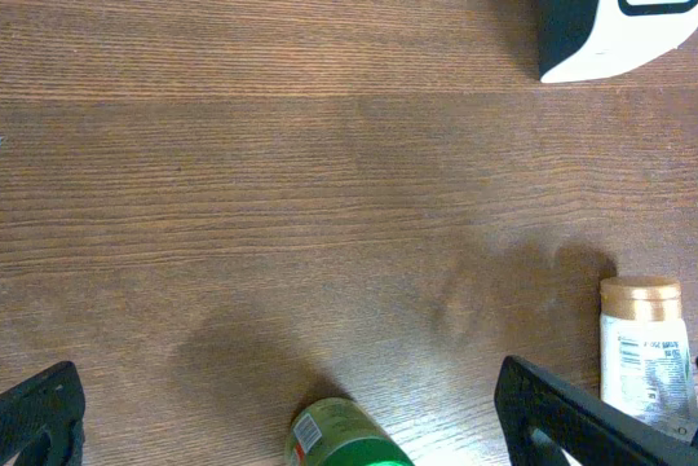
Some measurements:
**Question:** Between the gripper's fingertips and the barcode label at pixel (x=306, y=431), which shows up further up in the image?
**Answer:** the gripper's fingertips

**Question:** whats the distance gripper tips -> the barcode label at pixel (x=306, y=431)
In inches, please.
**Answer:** around 7.6 inches

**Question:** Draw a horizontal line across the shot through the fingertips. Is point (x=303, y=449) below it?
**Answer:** yes

